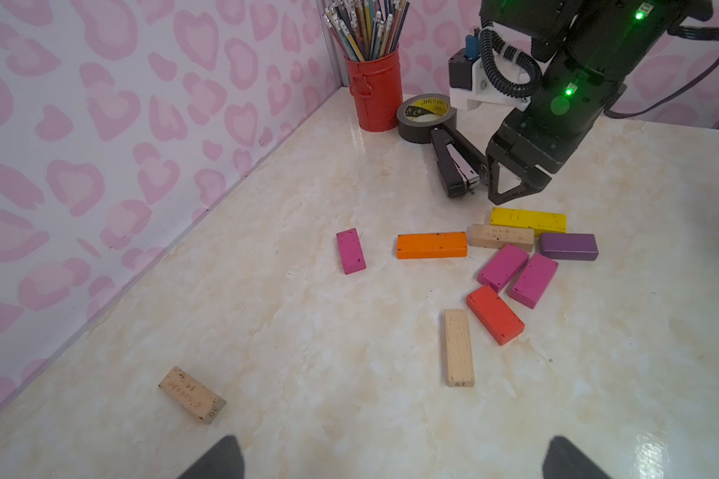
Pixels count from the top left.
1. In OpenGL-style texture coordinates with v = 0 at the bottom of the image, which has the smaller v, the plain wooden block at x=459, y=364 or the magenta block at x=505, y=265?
The plain wooden block.
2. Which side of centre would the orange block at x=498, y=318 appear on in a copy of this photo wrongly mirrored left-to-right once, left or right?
Left.
